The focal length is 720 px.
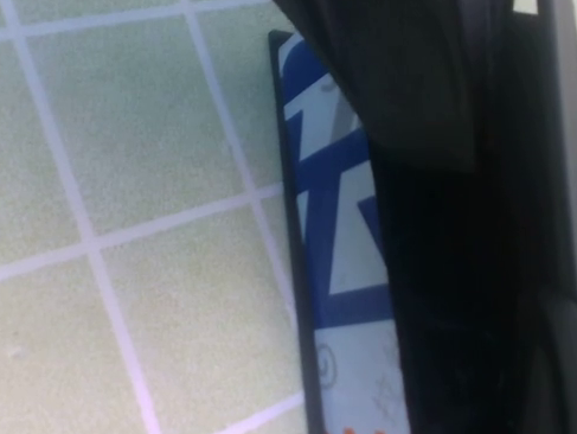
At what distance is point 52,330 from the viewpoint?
143 millimetres

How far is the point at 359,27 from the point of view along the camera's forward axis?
10.5 cm

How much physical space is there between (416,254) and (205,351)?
5.1cm

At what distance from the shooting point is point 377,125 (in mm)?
124

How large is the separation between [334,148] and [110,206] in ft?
0.161

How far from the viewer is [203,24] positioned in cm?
17.2

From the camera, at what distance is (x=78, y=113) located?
15.5cm

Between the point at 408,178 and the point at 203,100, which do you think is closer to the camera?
the point at 408,178

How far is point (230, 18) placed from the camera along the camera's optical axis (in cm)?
17.6

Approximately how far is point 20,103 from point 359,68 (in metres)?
0.075

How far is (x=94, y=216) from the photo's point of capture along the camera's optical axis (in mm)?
151

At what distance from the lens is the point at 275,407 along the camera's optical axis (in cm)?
16.1

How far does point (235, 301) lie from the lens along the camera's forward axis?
161mm

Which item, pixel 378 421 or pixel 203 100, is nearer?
pixel 378 421

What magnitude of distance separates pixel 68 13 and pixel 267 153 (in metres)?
0.053

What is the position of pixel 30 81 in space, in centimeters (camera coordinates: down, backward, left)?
(-2.8, -15.2, 5.3)

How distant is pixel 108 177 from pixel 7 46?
0.109ft

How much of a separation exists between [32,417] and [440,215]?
0.087m

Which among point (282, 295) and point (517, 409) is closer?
point (517, 409)

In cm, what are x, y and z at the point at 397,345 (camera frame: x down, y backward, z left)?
(2.4, -13.5, -2.1)

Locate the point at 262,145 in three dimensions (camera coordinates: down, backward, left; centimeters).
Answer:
(-1.7, -17.2, 0.6)
